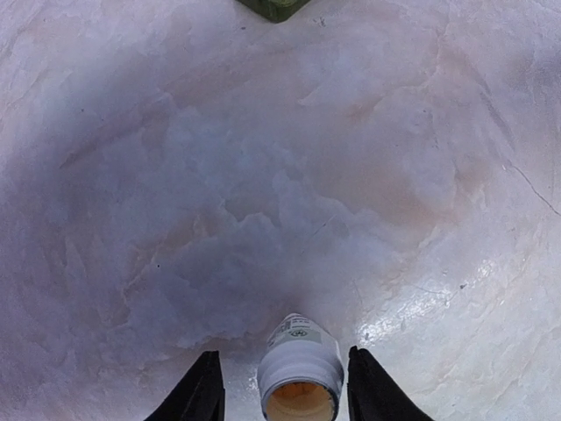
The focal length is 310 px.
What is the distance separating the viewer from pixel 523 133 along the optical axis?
0.395 feet

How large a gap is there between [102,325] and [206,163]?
9.5 cm

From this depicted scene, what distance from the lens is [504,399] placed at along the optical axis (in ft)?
0.386

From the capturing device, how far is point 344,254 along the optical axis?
0.123 meters

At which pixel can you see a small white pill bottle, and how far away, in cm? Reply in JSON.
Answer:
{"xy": [301, 377], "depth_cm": 7.7}

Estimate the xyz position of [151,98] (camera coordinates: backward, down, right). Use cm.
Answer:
(-12.8, -5.2, -6.0)

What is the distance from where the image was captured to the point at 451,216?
0.122 m

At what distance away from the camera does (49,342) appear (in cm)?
12.9

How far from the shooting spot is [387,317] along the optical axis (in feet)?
0.401

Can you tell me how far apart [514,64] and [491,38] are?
1.9 centimetres

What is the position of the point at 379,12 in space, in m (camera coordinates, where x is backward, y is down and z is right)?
(-0.124, -0.096, 0.047)

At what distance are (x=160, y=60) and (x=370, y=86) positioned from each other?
9.8cm

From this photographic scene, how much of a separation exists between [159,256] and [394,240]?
0.329ft

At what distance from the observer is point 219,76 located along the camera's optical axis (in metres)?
0.127

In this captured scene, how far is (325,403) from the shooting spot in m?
0.077
